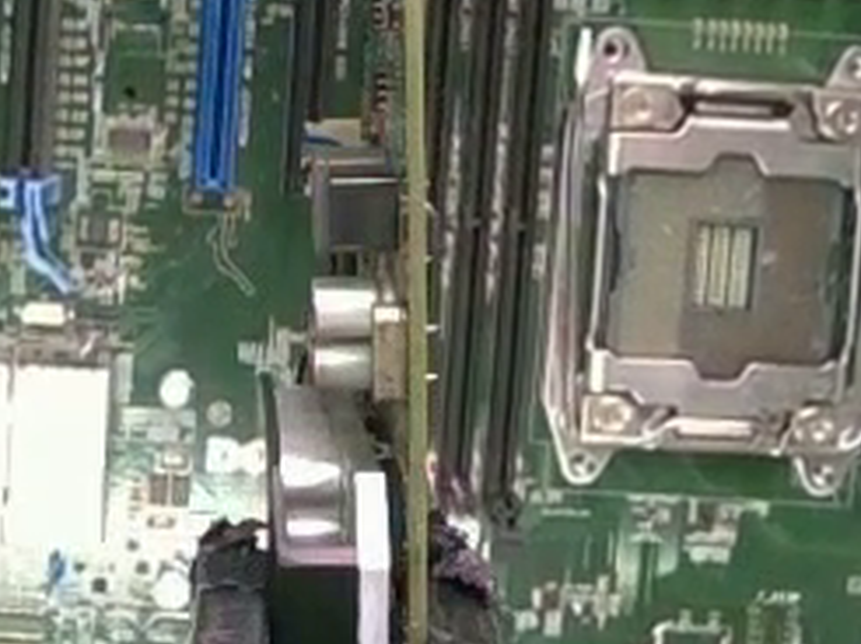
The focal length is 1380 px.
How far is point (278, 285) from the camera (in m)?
0.310
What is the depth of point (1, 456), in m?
0.307
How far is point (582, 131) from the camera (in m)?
0.308
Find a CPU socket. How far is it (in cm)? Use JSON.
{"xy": [726, 250], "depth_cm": 31.0}
